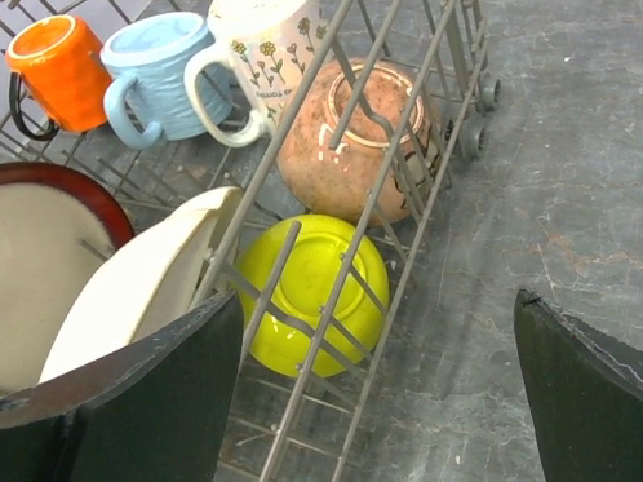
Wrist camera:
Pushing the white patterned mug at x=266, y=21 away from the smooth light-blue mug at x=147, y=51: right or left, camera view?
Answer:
Right
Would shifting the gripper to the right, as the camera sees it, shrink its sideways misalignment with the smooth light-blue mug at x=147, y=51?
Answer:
No
